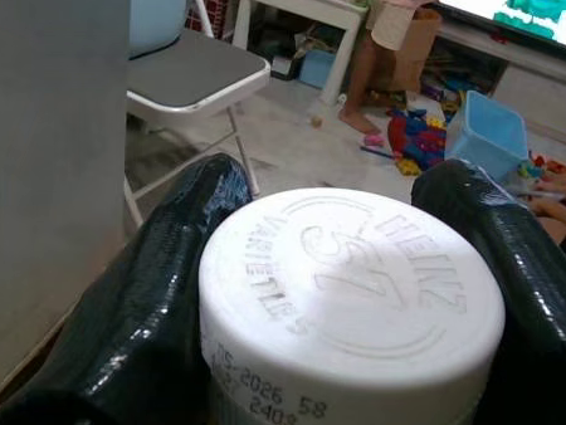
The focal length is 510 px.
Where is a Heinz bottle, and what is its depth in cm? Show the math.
Position in the image: (351, 306)
Opposite edges: (199, 325), (503, 325)
Apparent size = 503 − 199 = 304 px
Physical size ≈ 3.5 cm
Depth = focal length × physical size / apparent size = 510 × 3.5 / 304 = 5.9 cm
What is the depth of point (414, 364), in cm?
5.6
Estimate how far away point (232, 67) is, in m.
1.136
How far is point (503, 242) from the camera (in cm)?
6.7
